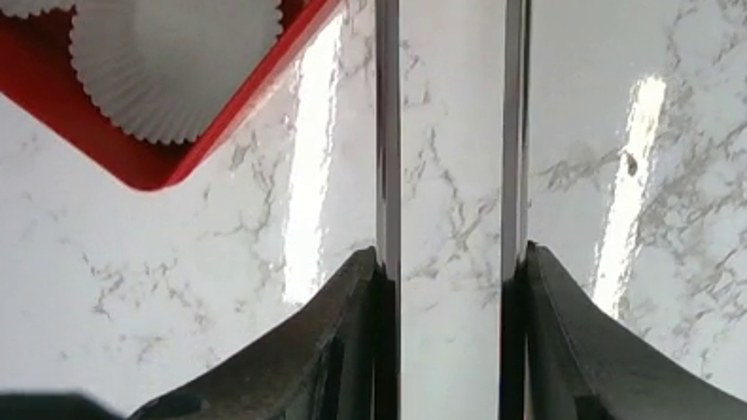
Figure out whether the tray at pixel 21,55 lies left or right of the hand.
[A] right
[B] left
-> [B]
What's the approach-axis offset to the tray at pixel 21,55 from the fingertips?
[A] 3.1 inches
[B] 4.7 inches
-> [B]
